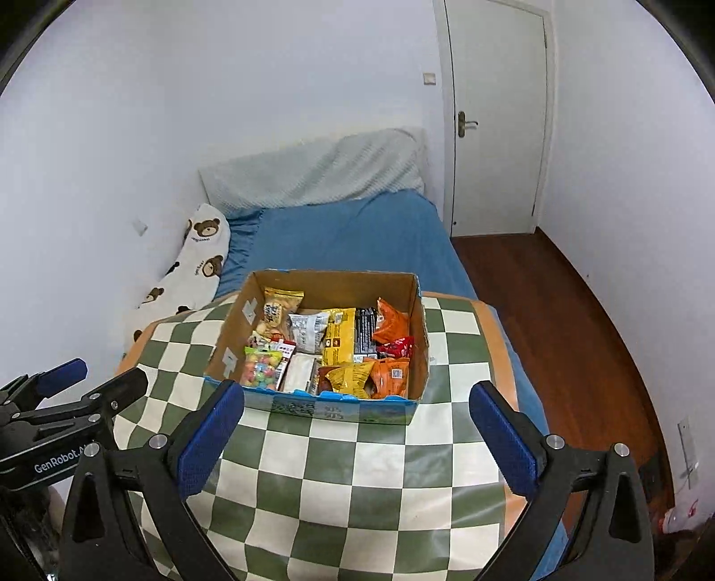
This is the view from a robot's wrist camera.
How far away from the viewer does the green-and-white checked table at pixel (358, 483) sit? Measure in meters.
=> 0.357 m
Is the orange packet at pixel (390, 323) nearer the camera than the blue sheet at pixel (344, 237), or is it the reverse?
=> the orange packet
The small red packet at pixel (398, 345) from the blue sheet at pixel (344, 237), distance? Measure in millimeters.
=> 970 mm
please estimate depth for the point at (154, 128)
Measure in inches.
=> 39.1 in
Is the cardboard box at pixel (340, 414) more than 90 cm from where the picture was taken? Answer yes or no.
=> no
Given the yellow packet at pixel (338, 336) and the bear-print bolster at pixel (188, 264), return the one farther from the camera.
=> the bear-print bolster
